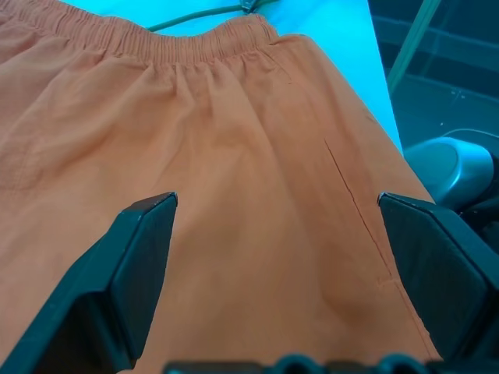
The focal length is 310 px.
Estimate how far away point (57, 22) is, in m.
0.246
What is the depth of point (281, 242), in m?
0.155
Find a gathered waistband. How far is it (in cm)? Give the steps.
Location: (242, 34)
Edges: (32, 26), (266, 43)
Apparent size = sqrt((266 - 32)^2 + (43 - 26)^2) = 235 px
Real size ≈ 19.0 cm
Depth = focal length * real size / apparent size = 310 * 19.0 / 235 = 25.1 cm
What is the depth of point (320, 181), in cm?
17.4
